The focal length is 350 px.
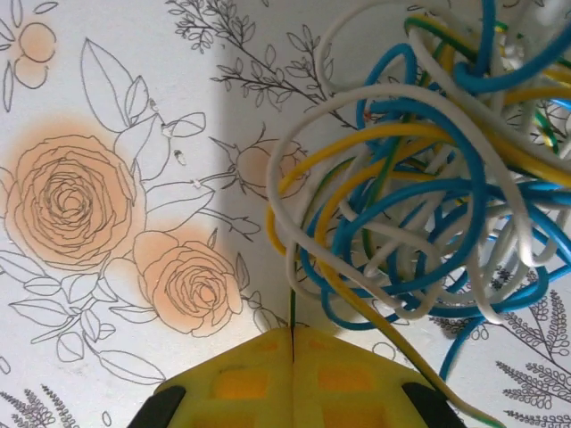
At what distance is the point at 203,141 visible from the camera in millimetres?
92

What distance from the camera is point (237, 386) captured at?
0.230 ft

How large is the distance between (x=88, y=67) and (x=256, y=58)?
0.150ft

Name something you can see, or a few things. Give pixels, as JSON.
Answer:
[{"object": "cables", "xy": [419, 223]}]

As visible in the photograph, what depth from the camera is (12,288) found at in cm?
10.0

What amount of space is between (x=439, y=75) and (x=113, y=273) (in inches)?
3.67

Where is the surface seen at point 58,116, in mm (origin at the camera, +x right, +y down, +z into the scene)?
(-63, -27, 94)

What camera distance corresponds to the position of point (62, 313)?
0.325 ft

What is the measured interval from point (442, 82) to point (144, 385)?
107 millimetres

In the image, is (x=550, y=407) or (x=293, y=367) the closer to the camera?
(x=293, y=367)

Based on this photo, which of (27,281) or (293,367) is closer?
(293,367)

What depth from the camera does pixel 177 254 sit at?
9.5 centimetres

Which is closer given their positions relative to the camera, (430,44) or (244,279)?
(430,44)

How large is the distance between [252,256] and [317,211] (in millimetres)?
22

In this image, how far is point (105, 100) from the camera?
93mm

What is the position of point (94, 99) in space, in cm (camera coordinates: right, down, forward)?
(-5.2, -3.1, 9.3)

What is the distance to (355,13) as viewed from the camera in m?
0.09

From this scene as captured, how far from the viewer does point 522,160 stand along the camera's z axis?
0.197 feet
